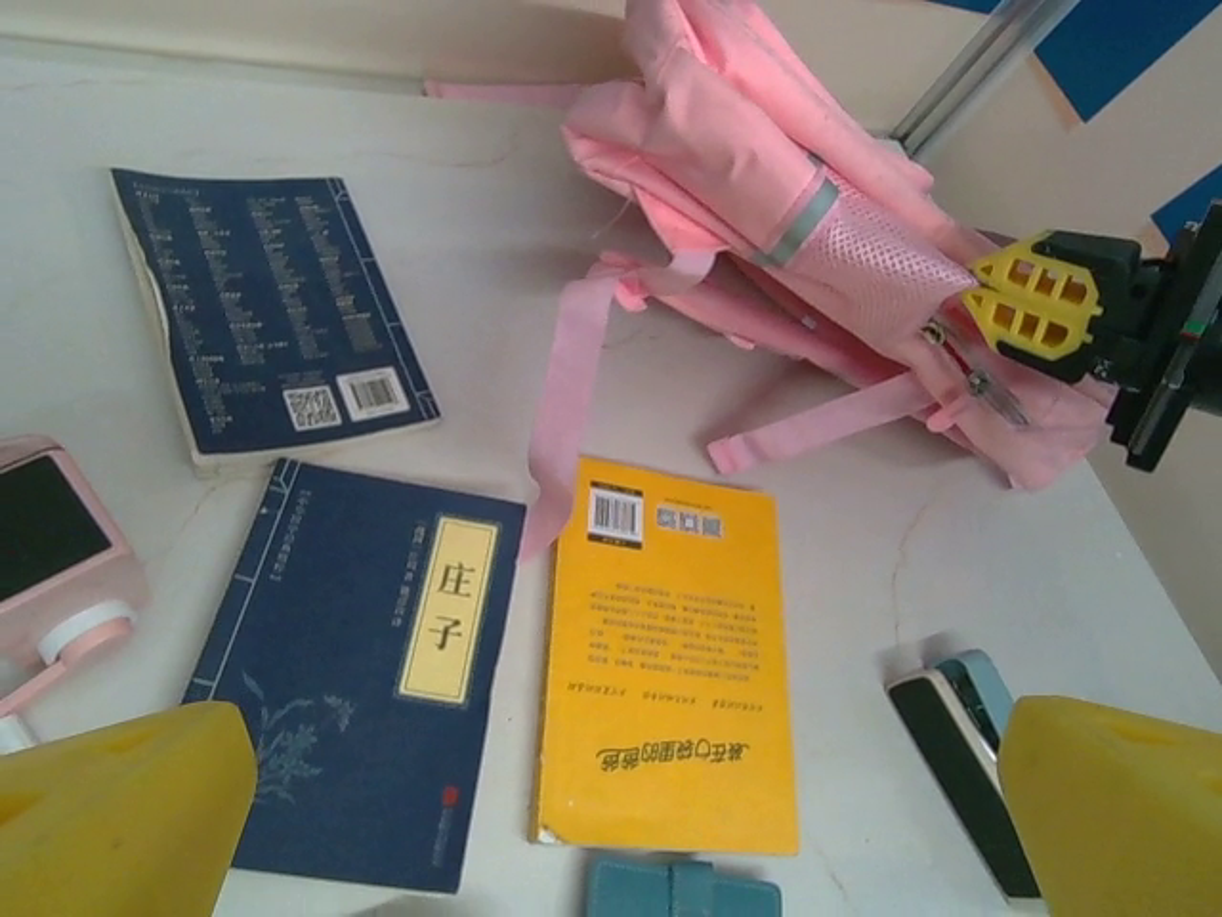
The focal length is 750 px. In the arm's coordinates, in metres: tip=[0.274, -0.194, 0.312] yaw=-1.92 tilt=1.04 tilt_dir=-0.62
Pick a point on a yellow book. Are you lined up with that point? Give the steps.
Yellow book: pixel (665, 660)
Where the gripper would land if lowered vertically: (360, 851)
Gap right in the picture ≈ 0.148 m
Gap up in the picture ≈ 0.097 m
Picture right, in the arm's axes = (cos(yaw), sin(yaw)) = (cos(-1.92), sin(-1.92)) = (-0.342, -0.940)
Picture up, in the arm's axes = (-sin(yaw), cos(yaw)) = (0.940, -0.342)
Move = gap right × picture right + gap up × picture up = 0.148 × (-0.342, -0.940) + 0.097 × (0.940, -0.342) = (0.041, -0.172) m
Target = tip + move = (0.274, -0.194) + (0.041, -0.172) = (0.315, -0.366) m
Length of the move = √(0.041² + (-0.172)²) = 0.177 m
Lined up (within 0.02 m)? 0.177 ≥ 0.02, so no
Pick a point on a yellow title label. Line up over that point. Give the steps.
Yellow title label: pixel (447, 616)
Where the gripper would land if lowered vertically: (360, 851)
Gap right in the picture ≈ 0.026 m
Gap up in the picture ≈ 0.105 m
Picture right, in the arm's axes = (cos(yaw), sin(yaw)) = (cos(-1.92), sin(-1.92)) = (-0.342, -0.940)
Picture up, in the arm's axes = (-sin(yaw), cos(yaw)) = (0.940, -0.342)
Move = gap right × picture right + gap up × picture up = 0.026 × (-0.342, -0.940) + 0.105 × (0.940, -0.342) = (0.090, -0.060) m
Target = tip + move = (0.274, -0.194) + (0.090, -0.060) = (0.364, -0.254) m
Length of the move = √(0.090² + (-0.060)²) = 0.108 m
Lined up already (within 0.02 m)? 0.108 ≥ 0.02, so no
